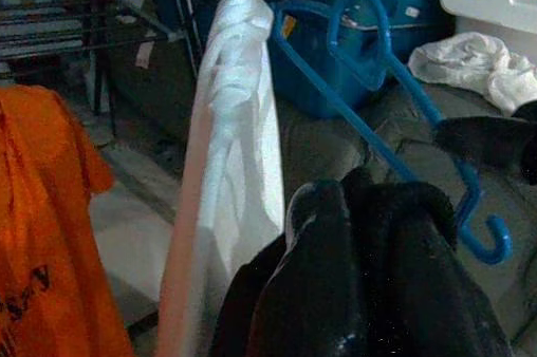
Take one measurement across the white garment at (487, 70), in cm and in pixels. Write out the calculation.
Actual size ≈ 9.3 cm
Edge pixels: (479, 92), (500, 40)
Size in the image = √((500 − 479)² + (92 − 40)²) = 56 px
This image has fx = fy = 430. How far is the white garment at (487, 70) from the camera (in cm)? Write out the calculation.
Distance = focal length × actual size / size in the image = 430 × 9.3 / 56 = 71.4 cm
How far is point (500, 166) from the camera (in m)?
0.230
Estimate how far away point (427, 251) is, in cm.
6.5
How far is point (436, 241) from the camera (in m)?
0.068
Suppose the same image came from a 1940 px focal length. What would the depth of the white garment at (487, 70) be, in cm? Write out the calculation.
Distance = focal length × actual size / size in the image = 1940 × 9.3 / 56 = 322.2 cm
